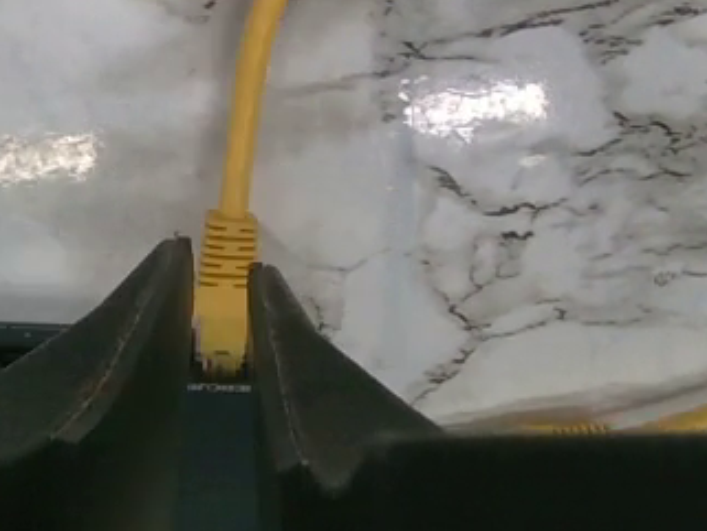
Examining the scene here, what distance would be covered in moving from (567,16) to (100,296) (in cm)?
11.0

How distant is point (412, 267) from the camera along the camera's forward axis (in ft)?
0.651

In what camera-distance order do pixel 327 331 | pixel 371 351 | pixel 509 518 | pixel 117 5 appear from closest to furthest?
pixel 509 518, pixel 327 331, pixel 117 5, pixel 371 351

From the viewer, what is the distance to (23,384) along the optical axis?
0.303 feet

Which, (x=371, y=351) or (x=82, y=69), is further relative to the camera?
(x=371, y=351)

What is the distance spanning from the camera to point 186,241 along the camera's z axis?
184mm

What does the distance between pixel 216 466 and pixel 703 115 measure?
0.127 metres

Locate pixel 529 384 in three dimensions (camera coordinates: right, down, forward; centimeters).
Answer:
(4.2, 2.8, 21.8)

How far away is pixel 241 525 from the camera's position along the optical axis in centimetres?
19.4

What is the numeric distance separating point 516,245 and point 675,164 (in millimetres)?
38

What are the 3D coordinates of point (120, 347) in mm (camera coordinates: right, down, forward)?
(-33, 11, 119)

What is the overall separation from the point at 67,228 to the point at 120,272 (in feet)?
0.051

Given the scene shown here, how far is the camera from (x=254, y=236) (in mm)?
175

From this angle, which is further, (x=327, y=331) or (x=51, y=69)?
(x=51, y=69)

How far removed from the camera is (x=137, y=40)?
16.6 centimetres

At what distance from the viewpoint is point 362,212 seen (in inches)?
7.50

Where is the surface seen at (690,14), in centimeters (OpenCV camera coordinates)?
(6.8, -5.1, 17.9)

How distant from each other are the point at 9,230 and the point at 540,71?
118 mm

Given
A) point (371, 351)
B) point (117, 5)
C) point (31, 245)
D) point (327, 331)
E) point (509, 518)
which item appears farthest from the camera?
point (371, 351)

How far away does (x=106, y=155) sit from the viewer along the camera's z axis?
17.6cm

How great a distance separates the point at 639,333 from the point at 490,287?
0.039 metres

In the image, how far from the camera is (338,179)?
0.186 meters

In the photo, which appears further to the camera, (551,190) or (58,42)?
(551,190)
